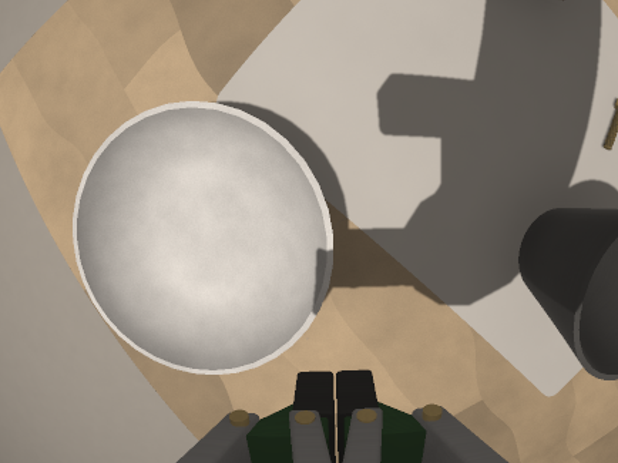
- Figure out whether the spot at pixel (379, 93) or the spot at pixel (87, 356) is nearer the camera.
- The spot at pixel (379, 93).
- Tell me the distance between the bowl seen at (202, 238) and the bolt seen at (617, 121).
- 257 millimetres.
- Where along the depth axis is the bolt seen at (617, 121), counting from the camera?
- 170 millimetres.
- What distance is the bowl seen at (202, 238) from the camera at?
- 205 millimetres.
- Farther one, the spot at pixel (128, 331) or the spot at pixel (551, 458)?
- The spot at pixel (551, 458).
